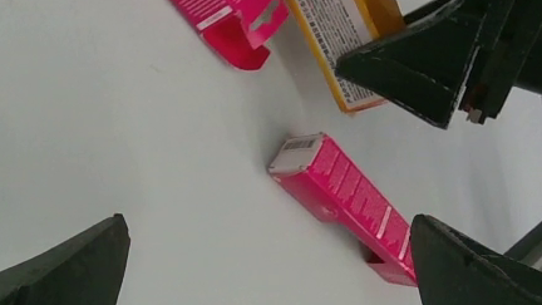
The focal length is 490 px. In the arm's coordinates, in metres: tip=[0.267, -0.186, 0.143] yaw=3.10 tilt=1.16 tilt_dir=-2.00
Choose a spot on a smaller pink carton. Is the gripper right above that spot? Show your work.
Smaller pink carton: at (311, 167)
Going straight down, the gripper lands at: (94, 232)
Gap right in the picture ≈ 0.124 m
Gap up in the picture ≈ 0.041 m
Picture right, in the arm's axes = (cos(yaw), sin(yaw)) = (cos(3.10), sin(3.10)) = (-0.999, 0.042)
Picture up, in the arm's axes = (-sin(yaw), cos(yaw)) = (-0.042, -0.999)
Move = gap right × picture right + gap up × picture up = 0.124 × (-0.999, 0.042) + 0.041 × (-0.042, -0.999) = (-0.126, -0.036) m
Target = tip + move = (0.267, -0.186) + (-0.126, -0.036) = (0.141, -0.222) m
Distance to move = √((-0.126)² + (-0.036)²) = 0.131 m
Lined up (within 0.02 m)? 0.131 ≥ 0.02, so no
